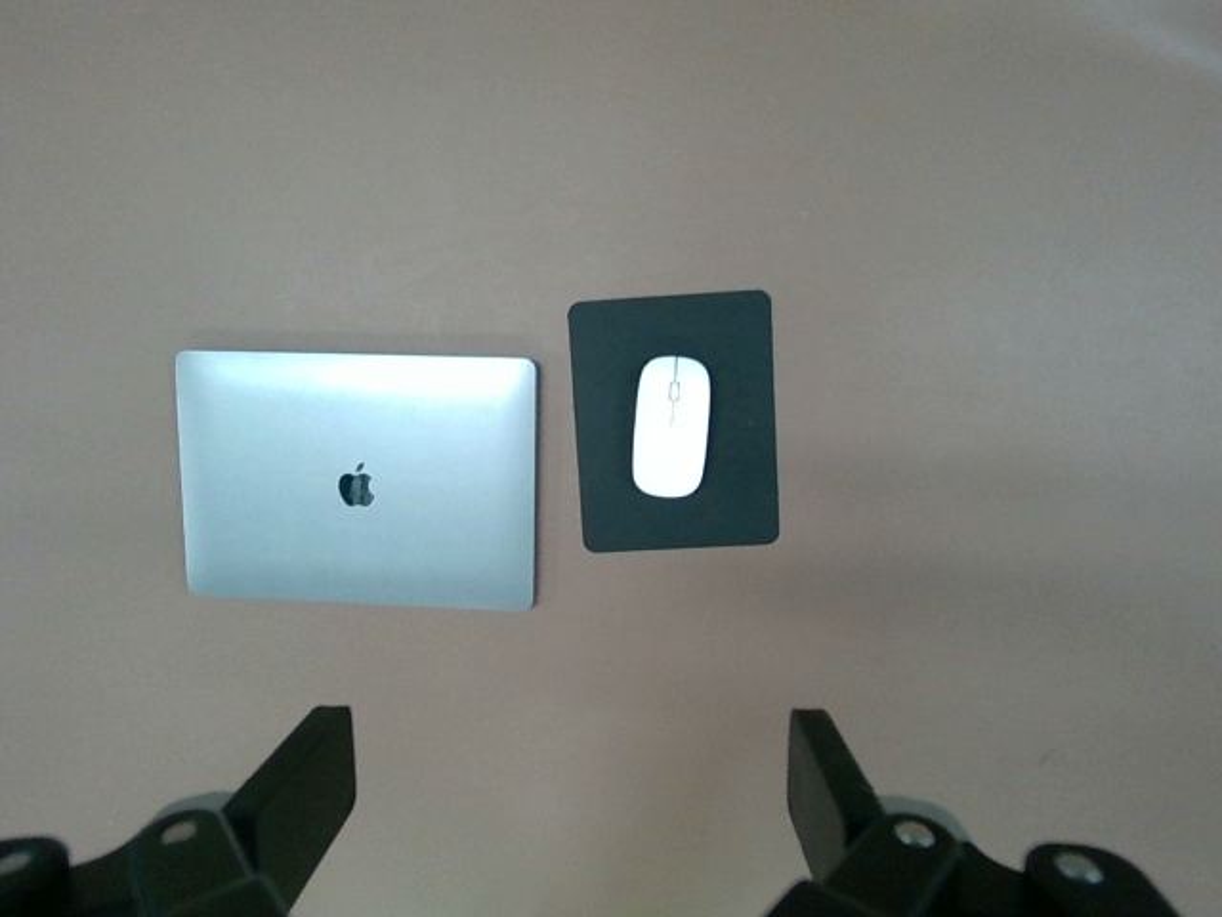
the mouse actual length: 5 inches.
depth of the mouse: 23 inches.
the laptop seen at column 359, row 480–the mouse seen at column 671, row 428 distance: 10 inches.
